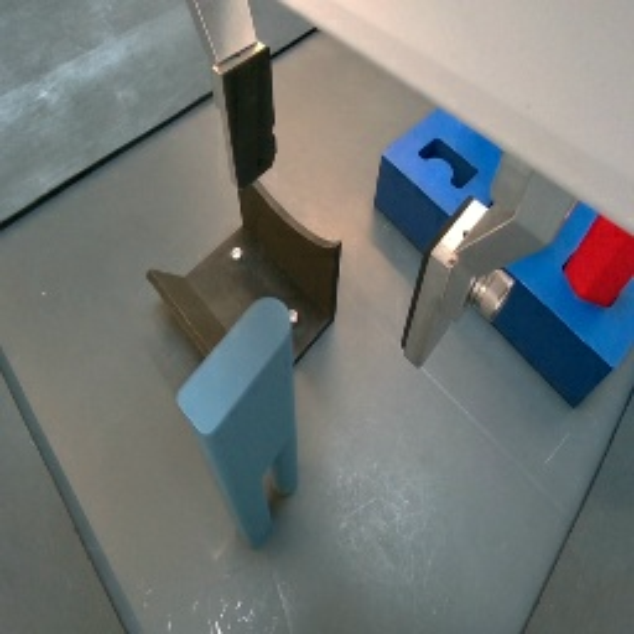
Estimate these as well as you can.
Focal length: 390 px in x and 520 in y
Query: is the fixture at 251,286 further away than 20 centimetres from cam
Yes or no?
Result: Yes
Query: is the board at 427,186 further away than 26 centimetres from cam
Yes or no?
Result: Yes
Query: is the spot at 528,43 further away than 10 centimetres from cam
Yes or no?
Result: No
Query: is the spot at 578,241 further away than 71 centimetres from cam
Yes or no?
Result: No
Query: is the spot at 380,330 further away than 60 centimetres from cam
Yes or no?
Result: No
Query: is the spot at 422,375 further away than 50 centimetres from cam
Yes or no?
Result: No
